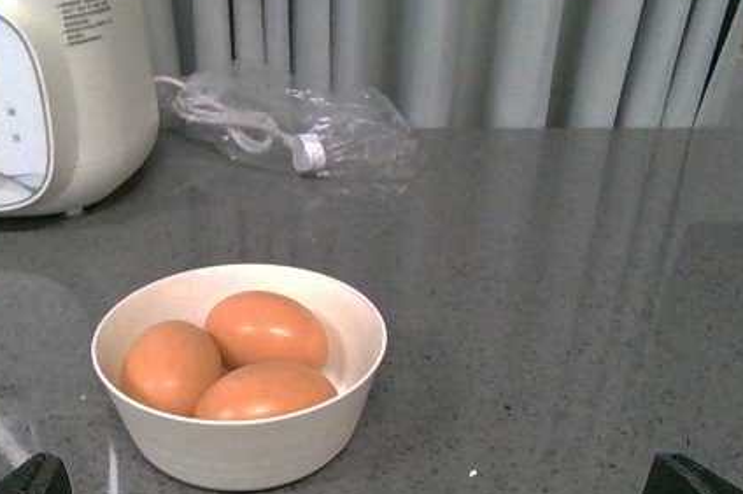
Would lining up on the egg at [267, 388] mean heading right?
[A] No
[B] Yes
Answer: A
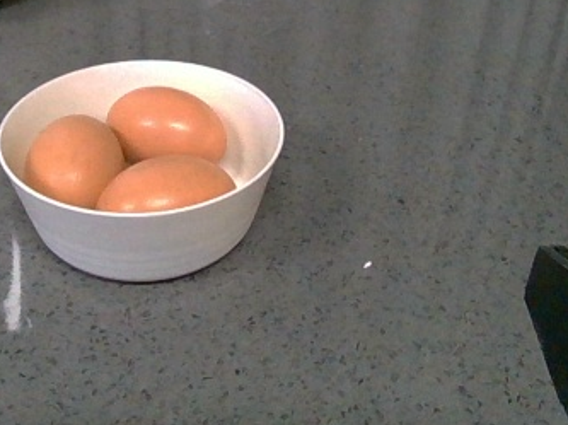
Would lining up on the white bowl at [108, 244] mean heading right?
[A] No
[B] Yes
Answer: A
